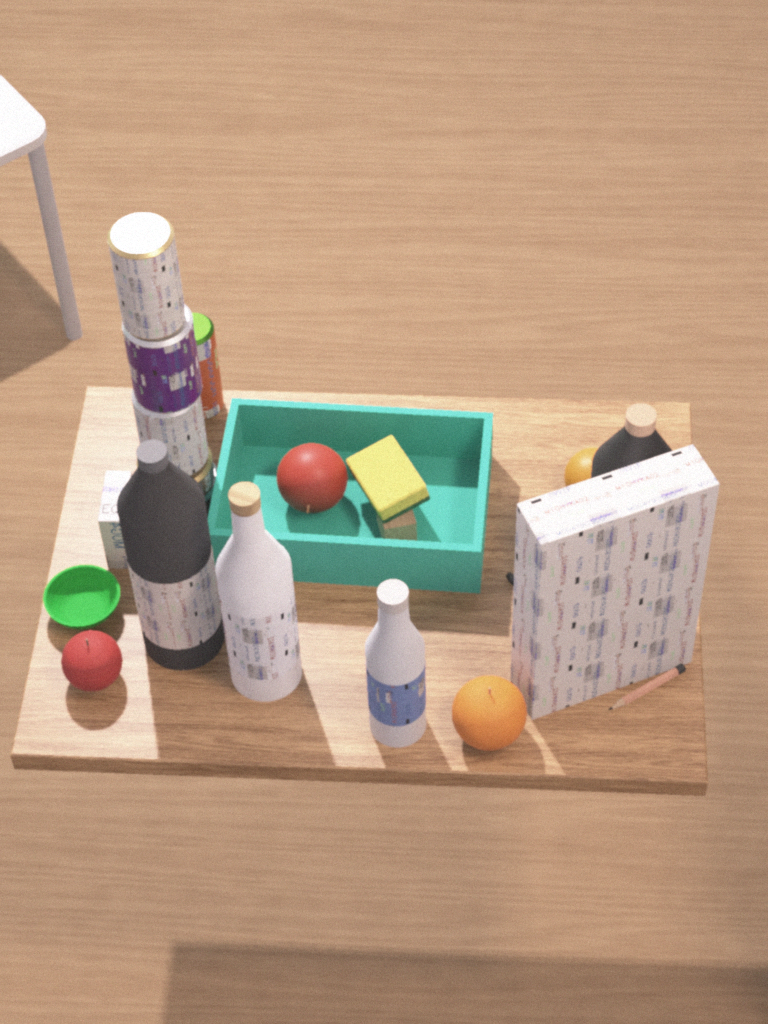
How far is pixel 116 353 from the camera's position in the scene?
347.9cm

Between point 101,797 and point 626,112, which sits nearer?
point 101,797

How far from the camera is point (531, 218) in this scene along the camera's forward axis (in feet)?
12.012

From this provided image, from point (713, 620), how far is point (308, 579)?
103.4 cm

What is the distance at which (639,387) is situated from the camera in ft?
11.146

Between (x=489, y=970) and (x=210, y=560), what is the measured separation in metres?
0.925

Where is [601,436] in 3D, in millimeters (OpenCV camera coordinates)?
(254, -88, 2373)

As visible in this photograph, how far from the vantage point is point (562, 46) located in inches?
156.08

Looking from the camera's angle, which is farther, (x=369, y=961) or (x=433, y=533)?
(x=369, y=961)

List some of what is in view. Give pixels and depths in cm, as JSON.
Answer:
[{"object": "bottle", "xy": [258, 603], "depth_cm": 201.7}]

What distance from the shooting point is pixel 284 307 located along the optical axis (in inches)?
139.25

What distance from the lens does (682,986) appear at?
2.719 metres

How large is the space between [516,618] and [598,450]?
189 mm

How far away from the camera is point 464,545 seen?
2.183m

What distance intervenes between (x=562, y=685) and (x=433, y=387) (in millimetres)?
1369

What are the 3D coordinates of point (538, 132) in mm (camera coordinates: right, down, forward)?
(290, -711, 3807)

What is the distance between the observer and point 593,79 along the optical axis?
12.794 ft

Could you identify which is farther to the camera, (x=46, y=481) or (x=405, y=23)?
(x=405, y=23)
